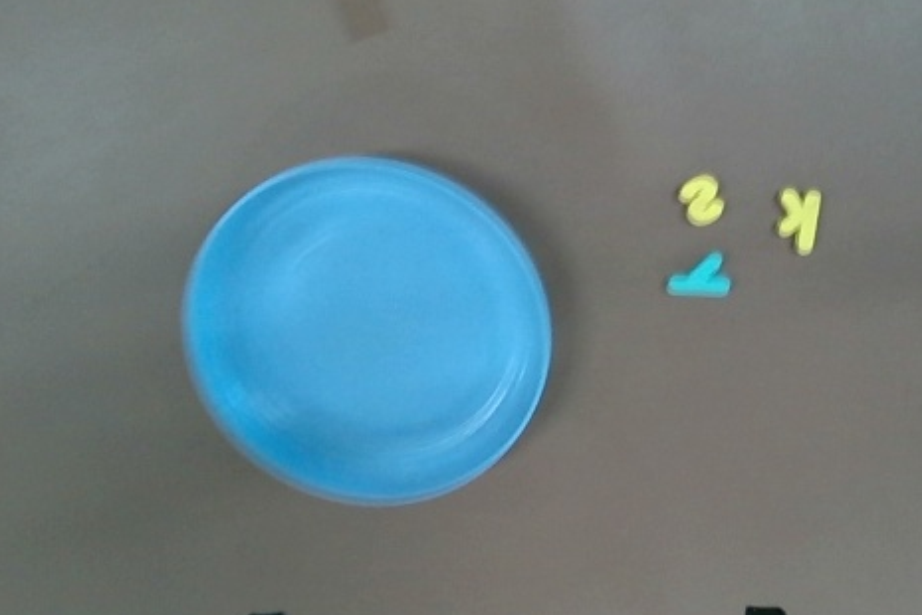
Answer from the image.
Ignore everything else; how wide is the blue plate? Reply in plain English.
19.8 cm
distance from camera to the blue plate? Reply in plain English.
The camera is 43.6 cm from the blue plate.
